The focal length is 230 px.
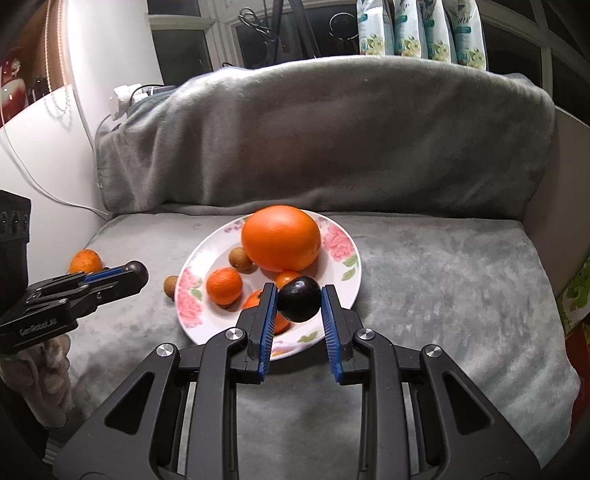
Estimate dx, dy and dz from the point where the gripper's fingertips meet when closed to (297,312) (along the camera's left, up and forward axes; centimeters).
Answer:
(0.1, -0.6, -1.2)

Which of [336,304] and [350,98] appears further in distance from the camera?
[350,98]

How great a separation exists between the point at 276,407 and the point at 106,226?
537 millimetres

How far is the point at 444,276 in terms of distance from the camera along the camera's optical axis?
7.45 inches

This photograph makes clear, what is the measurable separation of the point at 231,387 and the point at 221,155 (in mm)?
285

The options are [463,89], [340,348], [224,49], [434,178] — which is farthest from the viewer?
[224,49]

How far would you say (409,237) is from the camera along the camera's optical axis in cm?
23.9

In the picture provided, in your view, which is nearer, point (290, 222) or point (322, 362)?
point (322, 362)

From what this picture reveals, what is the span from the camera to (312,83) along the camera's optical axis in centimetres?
20.5

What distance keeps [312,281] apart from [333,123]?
184mm

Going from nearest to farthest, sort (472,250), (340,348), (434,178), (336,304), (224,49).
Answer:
(340,348) → (336,304) → (472,250) → (434,178) → (224,49)

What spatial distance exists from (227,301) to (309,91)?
230mm

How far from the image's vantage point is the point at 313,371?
151 mm

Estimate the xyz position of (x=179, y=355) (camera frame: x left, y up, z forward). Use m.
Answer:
(0.044, -0.046, 0.067)

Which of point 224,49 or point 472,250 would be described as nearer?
point 472,250

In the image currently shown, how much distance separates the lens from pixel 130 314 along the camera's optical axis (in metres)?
0.22

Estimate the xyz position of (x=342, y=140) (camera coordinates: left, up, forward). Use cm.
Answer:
(-5.2, 10.5, 24.0)

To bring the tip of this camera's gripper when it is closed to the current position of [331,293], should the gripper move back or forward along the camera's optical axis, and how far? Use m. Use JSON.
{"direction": "back", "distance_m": 0.018}

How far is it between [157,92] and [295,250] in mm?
384

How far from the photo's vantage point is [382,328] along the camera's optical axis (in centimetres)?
16.8

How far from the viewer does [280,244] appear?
19.5 cm

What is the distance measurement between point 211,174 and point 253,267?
166 millimetres

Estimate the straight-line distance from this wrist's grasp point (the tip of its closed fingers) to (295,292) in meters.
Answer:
0.01

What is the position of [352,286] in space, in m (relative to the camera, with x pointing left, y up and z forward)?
(-0.045, -0.043, 0.176)

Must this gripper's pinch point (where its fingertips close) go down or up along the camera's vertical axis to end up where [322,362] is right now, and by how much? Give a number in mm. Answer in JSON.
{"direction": "down", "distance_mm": 64}

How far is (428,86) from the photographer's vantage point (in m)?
0.17

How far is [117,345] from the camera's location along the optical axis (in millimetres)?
181
